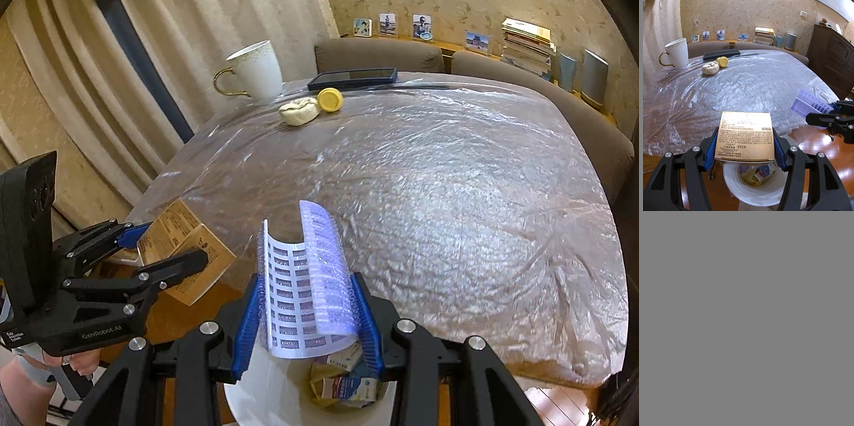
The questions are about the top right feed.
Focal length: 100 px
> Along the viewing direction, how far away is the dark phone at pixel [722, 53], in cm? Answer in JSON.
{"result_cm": 36.1}
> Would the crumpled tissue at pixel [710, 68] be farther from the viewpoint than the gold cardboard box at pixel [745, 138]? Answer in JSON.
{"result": true}
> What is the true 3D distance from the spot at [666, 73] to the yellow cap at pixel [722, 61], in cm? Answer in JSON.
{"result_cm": 24.0}
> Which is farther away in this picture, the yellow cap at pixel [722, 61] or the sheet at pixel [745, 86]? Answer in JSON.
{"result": "yellow cap"}
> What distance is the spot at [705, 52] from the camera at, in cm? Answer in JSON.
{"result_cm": 109.5}
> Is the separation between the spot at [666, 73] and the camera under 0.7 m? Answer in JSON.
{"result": true}
